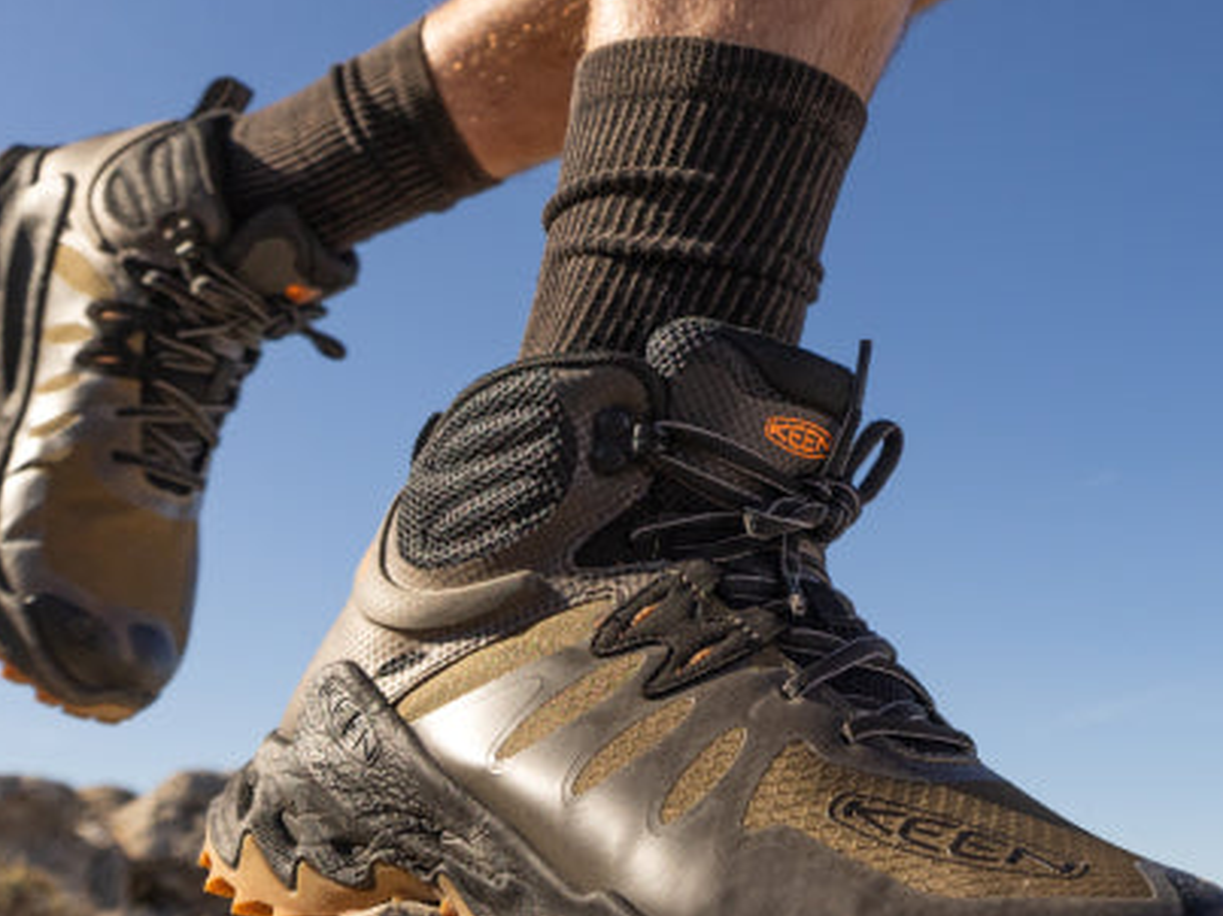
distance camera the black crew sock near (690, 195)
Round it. 0.55 m
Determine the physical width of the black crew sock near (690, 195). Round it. 0.10 m
